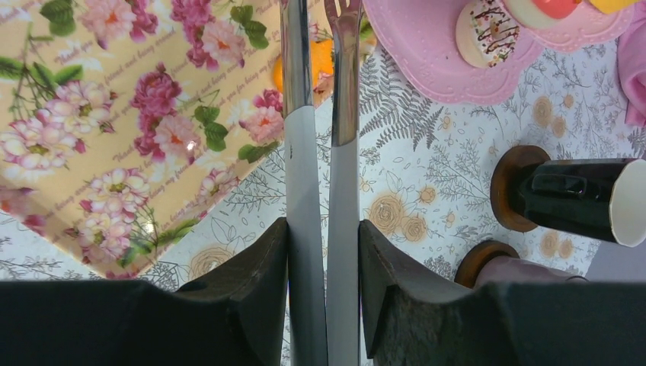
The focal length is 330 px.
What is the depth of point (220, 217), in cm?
27.1
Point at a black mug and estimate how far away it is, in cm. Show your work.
Pixel: (580, 197)
Edge pixels: (577, 160), (577, 233)
Size in the image = 233 - 160 = 73 px
True size ~ 7.4 cm
Distance = focal length * true size / size in the image = 330 * 7.4 / 73 = 33.5 cm
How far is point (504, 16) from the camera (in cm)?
32.6
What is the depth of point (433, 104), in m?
0.348
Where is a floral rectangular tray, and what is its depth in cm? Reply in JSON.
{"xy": [142, 98], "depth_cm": 23.5}
